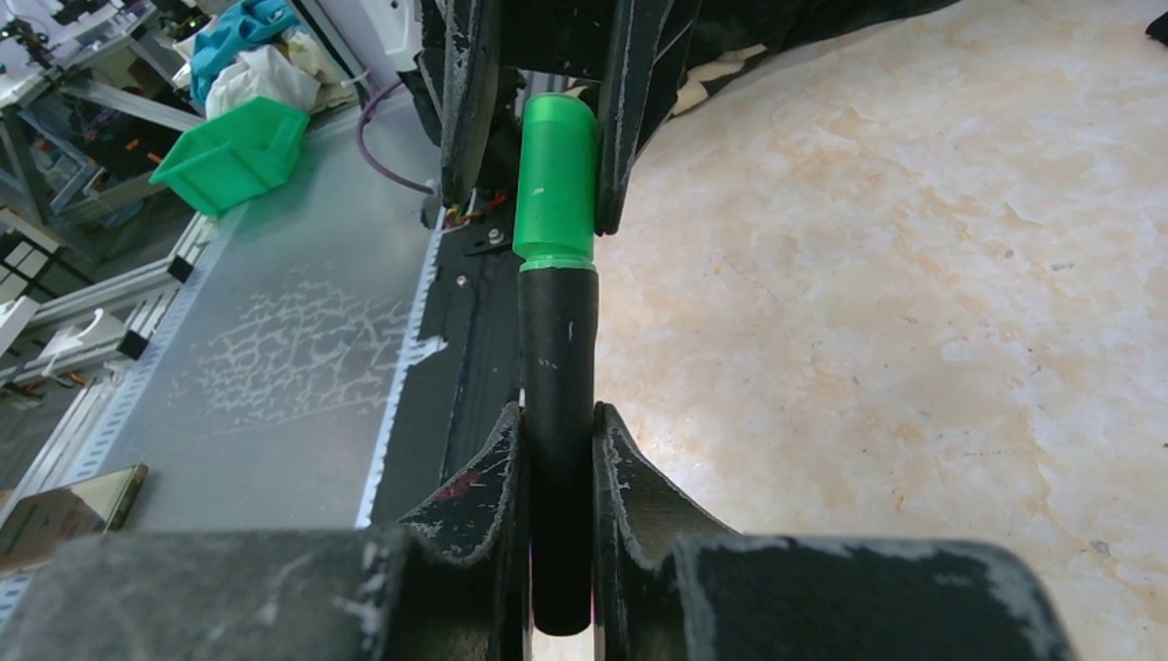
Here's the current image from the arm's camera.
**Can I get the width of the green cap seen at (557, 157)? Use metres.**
roughly 0.015 metres

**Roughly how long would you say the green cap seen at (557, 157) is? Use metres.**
roughly 0.034 metres

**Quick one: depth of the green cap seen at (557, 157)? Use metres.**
roughly 0.115 metres

